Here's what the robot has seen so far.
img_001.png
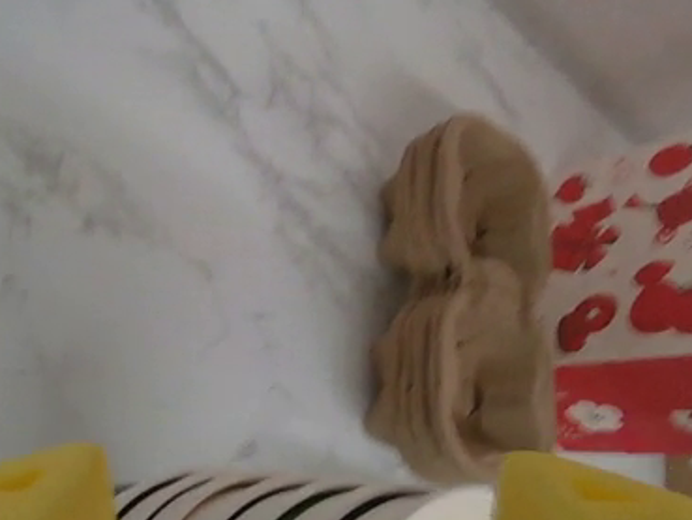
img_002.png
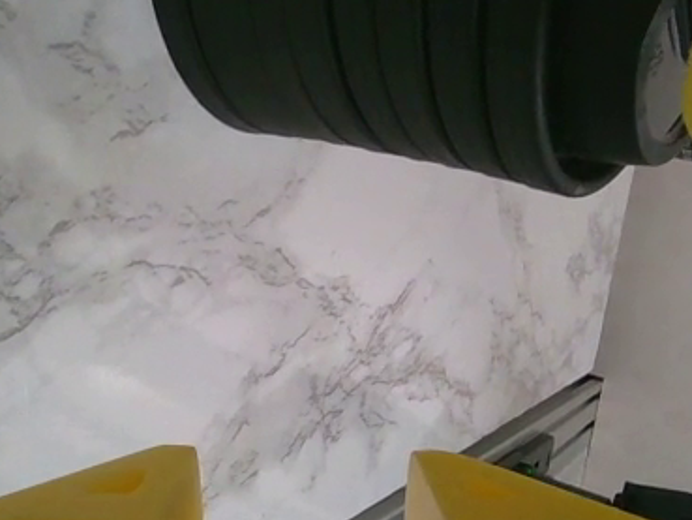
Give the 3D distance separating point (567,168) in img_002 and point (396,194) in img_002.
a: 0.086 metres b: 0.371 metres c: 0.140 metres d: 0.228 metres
c: 0.140 metres
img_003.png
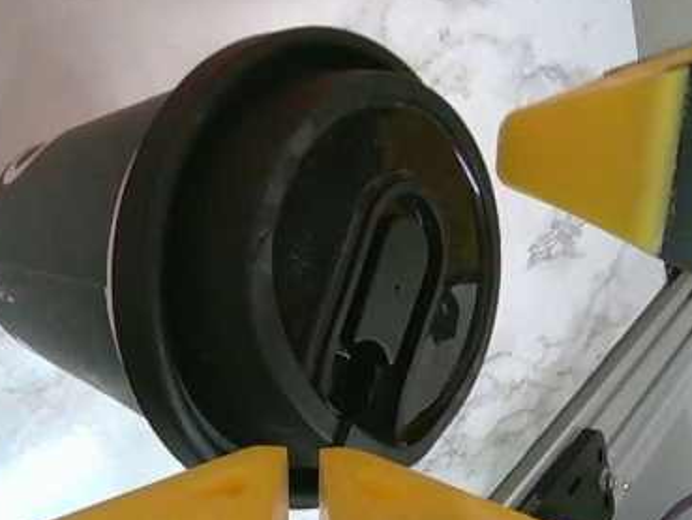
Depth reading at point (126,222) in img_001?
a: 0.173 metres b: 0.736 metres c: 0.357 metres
c: 0.357 metres
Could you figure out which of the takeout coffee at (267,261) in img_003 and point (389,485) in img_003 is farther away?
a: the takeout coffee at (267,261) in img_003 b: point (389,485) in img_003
a: the takeout coffee at (267,261) in img_003
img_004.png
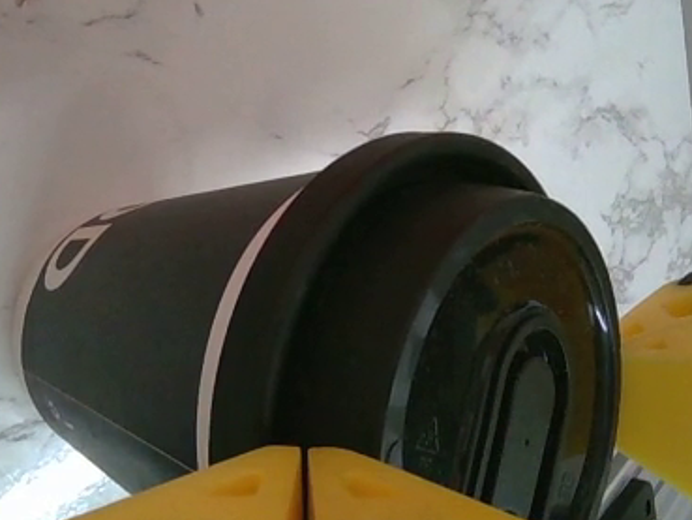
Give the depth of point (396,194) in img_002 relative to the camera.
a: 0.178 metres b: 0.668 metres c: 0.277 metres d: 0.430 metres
c: 0.277 metres
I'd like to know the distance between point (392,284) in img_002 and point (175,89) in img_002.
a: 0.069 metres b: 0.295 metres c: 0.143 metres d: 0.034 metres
c: 0.143 metres
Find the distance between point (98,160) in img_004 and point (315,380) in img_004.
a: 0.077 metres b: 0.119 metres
b: 0.119 metres
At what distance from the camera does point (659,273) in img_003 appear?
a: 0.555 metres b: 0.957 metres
a: 0.555 metres
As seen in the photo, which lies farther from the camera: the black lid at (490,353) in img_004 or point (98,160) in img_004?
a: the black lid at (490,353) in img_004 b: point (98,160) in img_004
b: point (98,160) in img_004
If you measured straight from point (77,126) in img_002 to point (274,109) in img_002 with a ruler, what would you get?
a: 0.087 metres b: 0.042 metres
b: 0.042 metres
